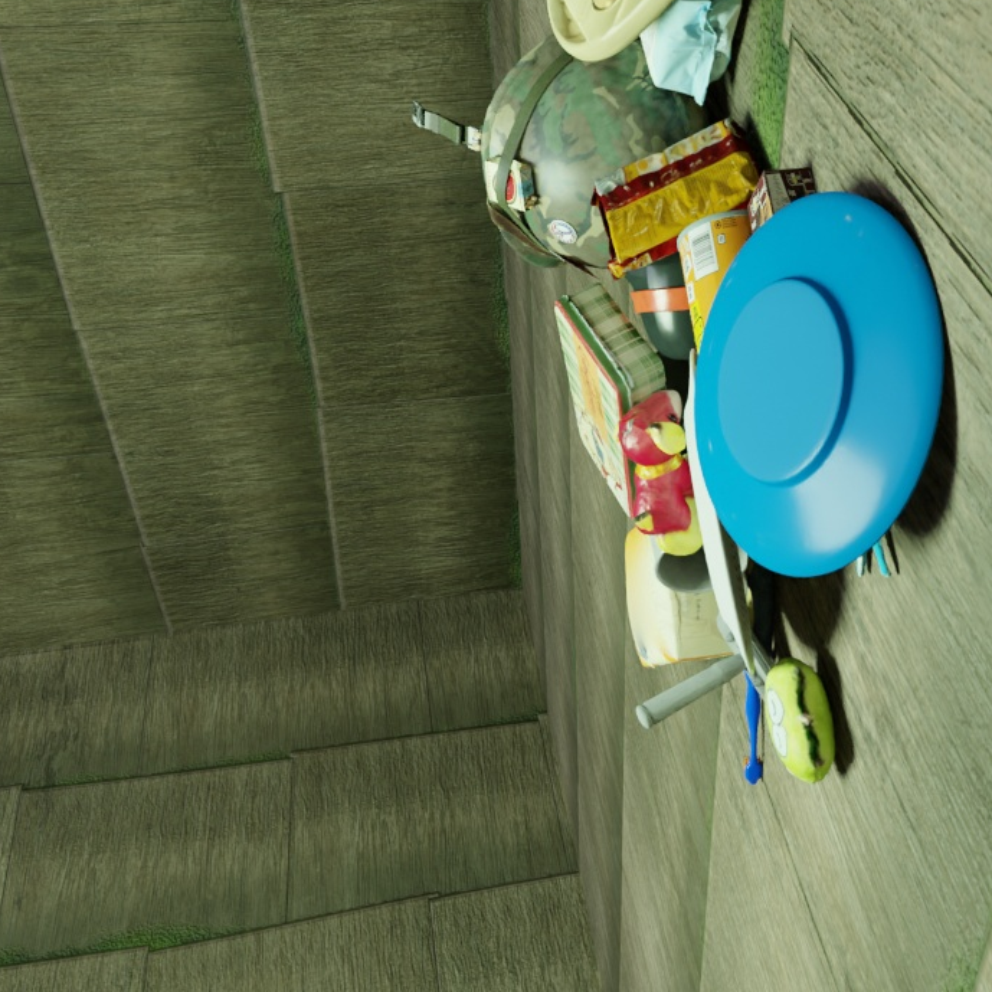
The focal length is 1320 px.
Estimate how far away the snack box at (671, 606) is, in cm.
129.8
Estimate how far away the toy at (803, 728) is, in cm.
97.2
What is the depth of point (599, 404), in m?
1.114
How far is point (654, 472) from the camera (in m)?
1.022
